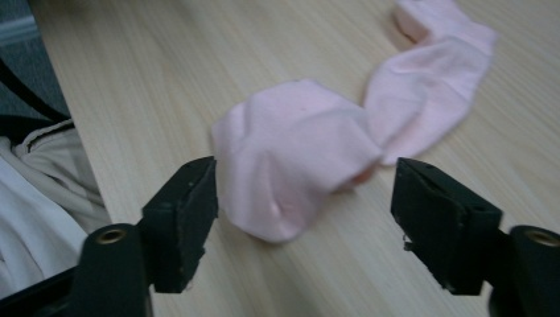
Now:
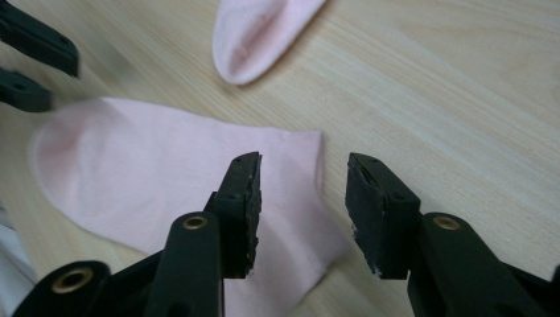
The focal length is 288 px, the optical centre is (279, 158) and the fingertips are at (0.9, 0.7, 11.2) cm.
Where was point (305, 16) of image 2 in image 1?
[444, 126]
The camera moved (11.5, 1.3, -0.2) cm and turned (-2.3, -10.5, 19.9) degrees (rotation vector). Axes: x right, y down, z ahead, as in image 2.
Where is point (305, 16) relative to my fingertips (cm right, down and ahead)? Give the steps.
Match in image 1: (444, 126)
Lens distortion: small
Without the rotation = (444, 126) rotated by (2.3, 10.5, -19.9) degrees = (497, 37)
Disparity in x = 497 − 305 = 192 px
Pixels from centre = 497 − 279 = 218 px
Depth = (focal length × move right − pixels from centre × move ahead) / disparity = (288 × 11.5 − 218 × (-0.2)) / 192 = (3312 − (-43.6)) / 192 = 3355.6 / 192 = 17.5 cm
Right of the camera = (x − centre x) × depth / focal length = (305 − 279) × 17.5 / 288 = 1.6 cm
Down from the camera = (y − centre y) × depth / focal length = (16 − 158) × 17.5 / 288 = -8.6 cm
From the fingertips = (right, down, depth) − fingertips = (1.6, -8.6, 17.5) − (0.9, 0.7, 11.2) = (0.7, -9.3, 6.3) cm
Is that point where the fingertips would close? no
